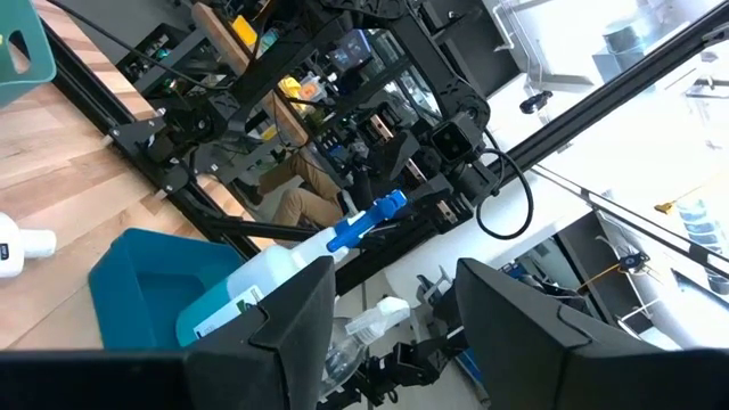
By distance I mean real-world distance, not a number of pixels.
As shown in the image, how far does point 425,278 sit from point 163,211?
161.61 inches

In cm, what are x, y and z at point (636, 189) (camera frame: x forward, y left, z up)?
(318.2, -234.6, 16.4)

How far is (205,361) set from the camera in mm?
35

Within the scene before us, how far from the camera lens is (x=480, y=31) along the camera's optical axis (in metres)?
4.58

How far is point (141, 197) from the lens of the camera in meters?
0.55

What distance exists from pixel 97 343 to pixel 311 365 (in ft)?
1.30

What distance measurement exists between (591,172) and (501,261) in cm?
138.2

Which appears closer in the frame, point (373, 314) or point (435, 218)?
point (373, 314)

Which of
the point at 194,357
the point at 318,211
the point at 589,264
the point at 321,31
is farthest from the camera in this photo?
the point at 589,264

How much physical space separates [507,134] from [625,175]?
158.1 centimetres

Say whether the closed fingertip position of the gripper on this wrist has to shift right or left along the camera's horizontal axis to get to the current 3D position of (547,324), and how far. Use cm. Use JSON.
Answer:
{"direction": "right", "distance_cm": 2.2}

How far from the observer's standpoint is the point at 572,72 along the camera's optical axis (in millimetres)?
3742

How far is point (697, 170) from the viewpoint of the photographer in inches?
106.97

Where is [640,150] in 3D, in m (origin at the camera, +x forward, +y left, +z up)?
(3.134, -2.351, 0.494)

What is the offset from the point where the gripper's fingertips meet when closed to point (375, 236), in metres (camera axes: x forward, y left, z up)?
(0.535, -0.005, -0.029)

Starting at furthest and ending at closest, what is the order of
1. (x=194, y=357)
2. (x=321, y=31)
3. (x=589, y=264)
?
(x=589, y=264) > (x=321, y=31) > (x=194, y=357)

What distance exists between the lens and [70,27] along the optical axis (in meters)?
0.65

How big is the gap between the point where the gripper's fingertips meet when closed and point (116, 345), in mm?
372

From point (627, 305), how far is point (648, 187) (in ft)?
7.04

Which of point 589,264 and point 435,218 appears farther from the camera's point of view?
point 589,264

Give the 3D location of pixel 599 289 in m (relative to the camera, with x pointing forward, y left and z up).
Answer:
(4.611, -2.935, -1.026)

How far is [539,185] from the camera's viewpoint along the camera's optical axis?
13.914 feet

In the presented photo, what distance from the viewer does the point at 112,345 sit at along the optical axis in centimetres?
35.8

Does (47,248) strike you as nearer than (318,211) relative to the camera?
Yes

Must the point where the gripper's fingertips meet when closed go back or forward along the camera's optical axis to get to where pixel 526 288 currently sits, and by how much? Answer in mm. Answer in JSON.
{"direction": "back", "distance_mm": 27}

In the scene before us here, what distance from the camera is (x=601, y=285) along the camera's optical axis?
15.092 ft

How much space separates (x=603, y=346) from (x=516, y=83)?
5.15 m
